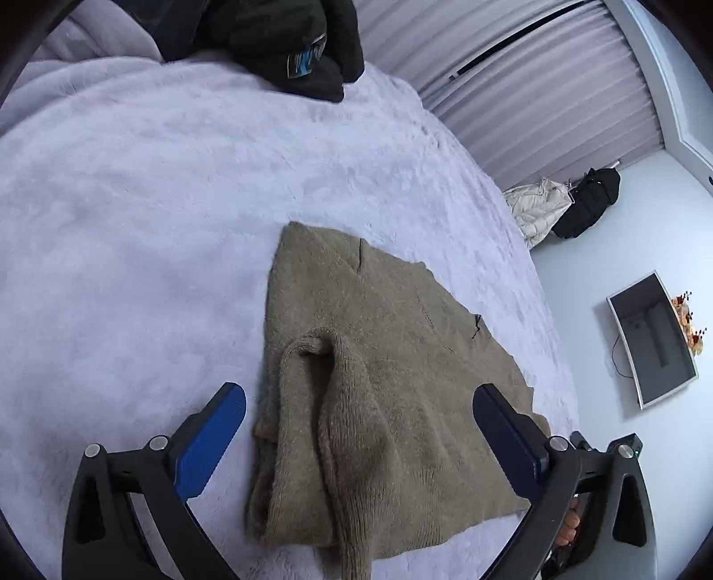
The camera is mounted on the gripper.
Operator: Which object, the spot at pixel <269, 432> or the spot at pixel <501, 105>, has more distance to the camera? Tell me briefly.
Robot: That's the spot at pixel <501, 105>.
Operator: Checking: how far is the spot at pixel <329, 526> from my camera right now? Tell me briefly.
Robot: I'd say 11.1 centimeters.
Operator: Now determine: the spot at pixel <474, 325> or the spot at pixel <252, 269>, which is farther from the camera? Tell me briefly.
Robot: The spot at pixel <474, 325> is the more distant one.
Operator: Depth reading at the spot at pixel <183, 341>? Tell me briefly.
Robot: About 12.3 centimeters from the camera.
